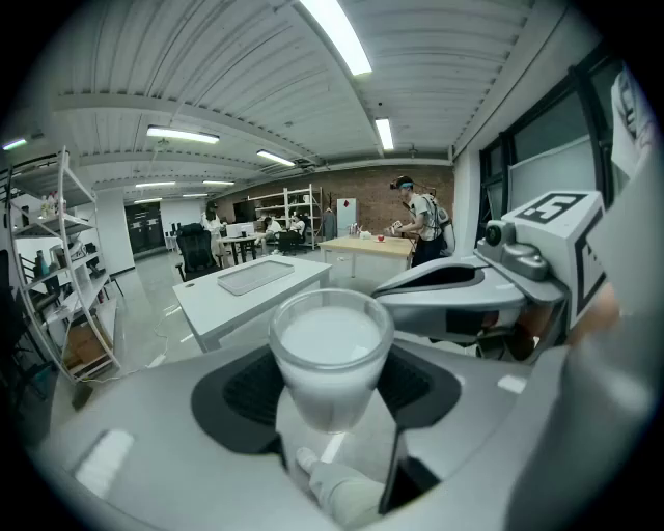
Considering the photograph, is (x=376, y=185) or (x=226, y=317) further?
(x=376, y=185)

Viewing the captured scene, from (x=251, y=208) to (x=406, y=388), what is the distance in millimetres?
4310

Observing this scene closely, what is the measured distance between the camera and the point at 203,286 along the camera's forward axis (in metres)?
0.538

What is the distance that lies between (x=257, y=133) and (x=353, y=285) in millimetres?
2589

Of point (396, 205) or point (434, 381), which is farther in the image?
point (396, 205)

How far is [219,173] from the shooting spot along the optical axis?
11.411 feet

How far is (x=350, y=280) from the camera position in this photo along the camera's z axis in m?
2.152

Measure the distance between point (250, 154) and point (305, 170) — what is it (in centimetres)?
135.9

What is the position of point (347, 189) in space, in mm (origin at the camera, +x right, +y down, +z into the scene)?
(360, -1754, 3453)

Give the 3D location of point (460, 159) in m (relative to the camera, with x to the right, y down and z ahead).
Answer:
(2.318, -1.896, 2.033)

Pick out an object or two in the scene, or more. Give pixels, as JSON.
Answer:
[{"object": "white cup", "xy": [332, 358]}]

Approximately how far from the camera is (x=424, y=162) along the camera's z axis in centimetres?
248.6

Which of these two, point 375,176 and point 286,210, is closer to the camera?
point 375,176

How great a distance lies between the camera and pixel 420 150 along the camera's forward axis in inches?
99.47

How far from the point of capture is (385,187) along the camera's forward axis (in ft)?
10.219

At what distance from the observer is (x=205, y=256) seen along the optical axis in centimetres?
152.6

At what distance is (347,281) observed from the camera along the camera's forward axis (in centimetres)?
213.2

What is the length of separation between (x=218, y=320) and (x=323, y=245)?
1115 mm
